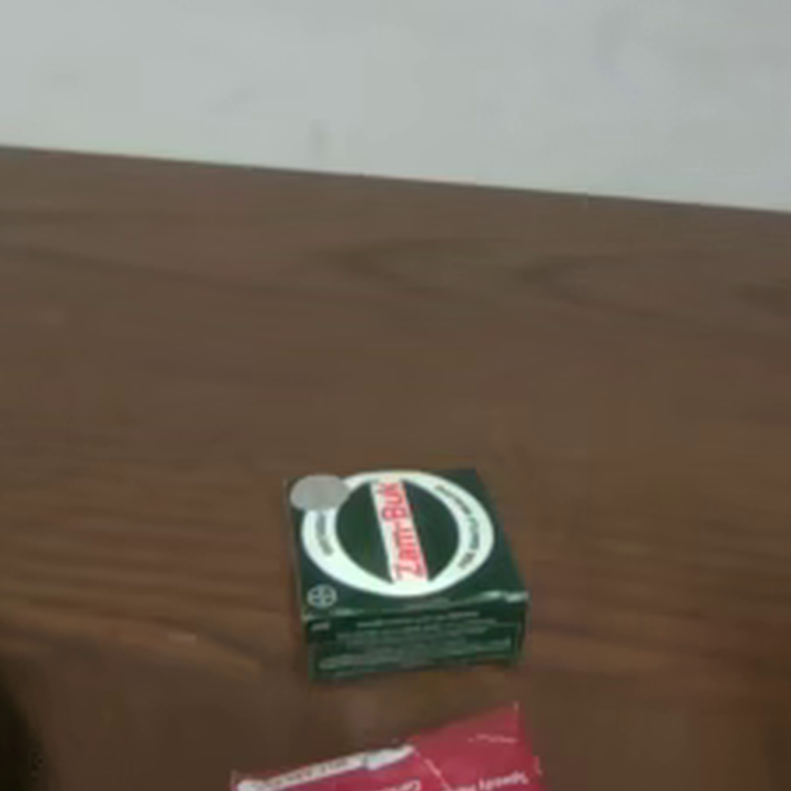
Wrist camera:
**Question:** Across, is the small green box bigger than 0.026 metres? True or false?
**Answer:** True.

